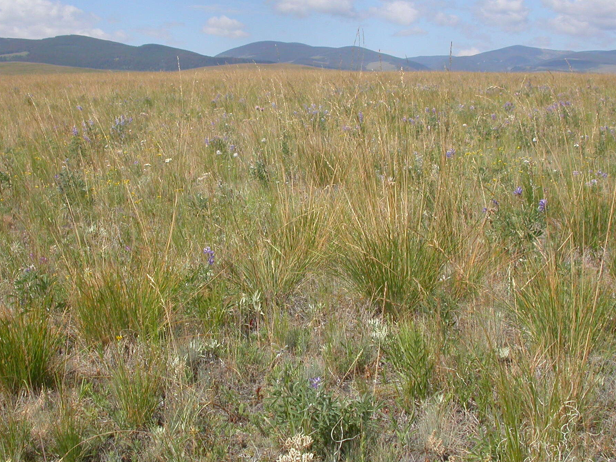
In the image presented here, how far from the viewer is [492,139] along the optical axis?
5.78 m

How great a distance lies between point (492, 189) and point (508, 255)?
0.98 m

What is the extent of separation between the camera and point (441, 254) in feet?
8.98

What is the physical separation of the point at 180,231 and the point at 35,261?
953 mm

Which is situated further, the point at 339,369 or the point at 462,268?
the point at 462,268

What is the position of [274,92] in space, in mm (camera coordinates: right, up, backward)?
(-410, 1690, -6003)

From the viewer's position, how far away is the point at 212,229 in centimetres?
341

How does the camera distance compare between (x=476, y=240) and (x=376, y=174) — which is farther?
(x=376, y=174)

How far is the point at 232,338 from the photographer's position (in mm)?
2366

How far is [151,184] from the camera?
4475mm

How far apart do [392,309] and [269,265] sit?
727mm

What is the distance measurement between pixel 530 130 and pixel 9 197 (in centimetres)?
564

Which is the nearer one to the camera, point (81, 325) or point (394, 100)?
point (81, 325)

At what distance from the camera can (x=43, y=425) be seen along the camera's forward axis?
1833mm

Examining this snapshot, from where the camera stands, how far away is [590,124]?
22.0 feet

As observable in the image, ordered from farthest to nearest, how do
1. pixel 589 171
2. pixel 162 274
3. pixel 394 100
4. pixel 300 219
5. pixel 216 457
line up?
pixel 394 100 → pixel 589 171 → pixel 300 219 → pixel 162 274 → pixel 216 457

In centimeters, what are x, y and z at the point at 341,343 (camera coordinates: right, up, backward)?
(16, -54, -233)

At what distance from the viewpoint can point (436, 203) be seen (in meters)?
2.95

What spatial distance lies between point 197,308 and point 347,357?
0.84 m

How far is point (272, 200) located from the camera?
12.0ft

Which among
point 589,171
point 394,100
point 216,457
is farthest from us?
point 394,100

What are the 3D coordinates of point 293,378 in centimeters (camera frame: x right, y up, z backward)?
(-6, -59, -194)

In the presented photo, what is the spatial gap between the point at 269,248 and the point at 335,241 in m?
0.40
